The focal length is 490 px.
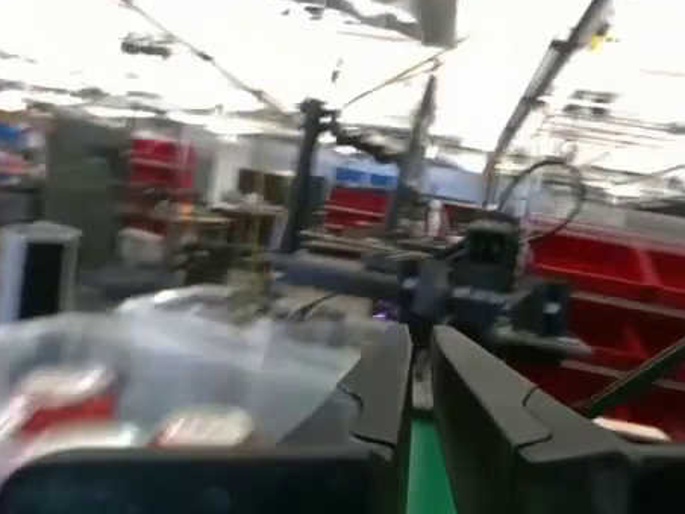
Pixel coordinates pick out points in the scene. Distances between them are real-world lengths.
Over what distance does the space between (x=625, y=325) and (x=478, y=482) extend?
2.683 metres

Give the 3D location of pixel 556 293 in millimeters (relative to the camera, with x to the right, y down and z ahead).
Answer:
(240, 41, 532)

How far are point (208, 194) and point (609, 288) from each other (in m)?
3.127

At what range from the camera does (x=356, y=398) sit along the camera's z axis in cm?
7.1

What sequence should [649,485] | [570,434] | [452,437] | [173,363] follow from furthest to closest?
[173,363] → [452,437] → [570,434] → [649,485]

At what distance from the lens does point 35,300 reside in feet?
4.539

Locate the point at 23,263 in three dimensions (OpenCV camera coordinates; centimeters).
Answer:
(-83.3, 1.6, 133.8)

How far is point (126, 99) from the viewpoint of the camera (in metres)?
4.123

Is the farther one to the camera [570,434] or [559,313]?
[559,313]

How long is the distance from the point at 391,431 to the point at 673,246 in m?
2.874

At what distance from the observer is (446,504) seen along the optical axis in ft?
1.626

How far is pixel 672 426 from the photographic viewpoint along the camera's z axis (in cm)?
209.2

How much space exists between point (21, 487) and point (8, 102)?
16.327ft

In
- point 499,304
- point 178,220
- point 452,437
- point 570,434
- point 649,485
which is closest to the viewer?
point 649,485

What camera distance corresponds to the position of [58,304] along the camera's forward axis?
4.702 ft

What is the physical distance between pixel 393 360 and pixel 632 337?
2.677 metres

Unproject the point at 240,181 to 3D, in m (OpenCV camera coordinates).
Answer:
(-0.851, -0.637, 4.201)

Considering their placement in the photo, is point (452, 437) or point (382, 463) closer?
point (382, 463)

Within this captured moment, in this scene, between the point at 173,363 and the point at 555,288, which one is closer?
the point at 173,363

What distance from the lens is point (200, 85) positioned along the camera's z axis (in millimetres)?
4092

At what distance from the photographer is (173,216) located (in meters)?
4.066

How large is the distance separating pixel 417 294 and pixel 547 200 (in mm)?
2666

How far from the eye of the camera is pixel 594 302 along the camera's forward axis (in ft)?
7.751
